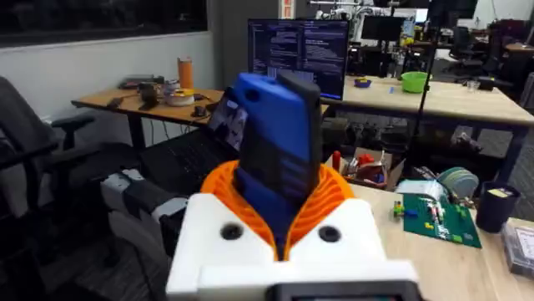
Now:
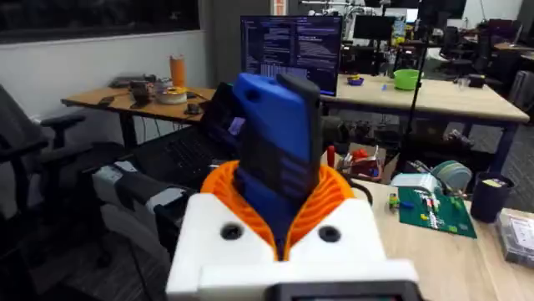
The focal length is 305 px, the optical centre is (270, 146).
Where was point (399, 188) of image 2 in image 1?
[404, 195]
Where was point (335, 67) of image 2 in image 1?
[342, 71]
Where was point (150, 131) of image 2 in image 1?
[158, 134]
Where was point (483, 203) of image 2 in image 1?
[489, 213]
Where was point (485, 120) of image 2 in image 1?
[494, 124]
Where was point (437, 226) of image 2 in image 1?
[442, 235]
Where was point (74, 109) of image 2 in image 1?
[84, 111]
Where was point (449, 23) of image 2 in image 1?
[459, 23]
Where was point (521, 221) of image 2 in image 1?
[527, 232]
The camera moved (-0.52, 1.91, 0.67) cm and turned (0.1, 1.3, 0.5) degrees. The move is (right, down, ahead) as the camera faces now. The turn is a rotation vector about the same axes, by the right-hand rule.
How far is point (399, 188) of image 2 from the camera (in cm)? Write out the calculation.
Match in image 1: (404, 195)
Lens distortion: small
Without the rotation = (404, 195) rotated by (-0.1, -1.3, -0.5) degrees = (396, 194)
Shift in y = 194 - 188 = 6 px, too small to triangulate
Estimated depth ~ 87.7 cm
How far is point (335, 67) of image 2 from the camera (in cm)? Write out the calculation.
Match in image 1: (342, 71)
Lens distortion: small
Without the rotation = (342, 71) rotated by (-0.1, -1.3, -0.5) degrees = (334, 71)
Shift in y = 71 - 67 = 4 px, too small to triangulate
Estimated depth ~ 141.8 cm
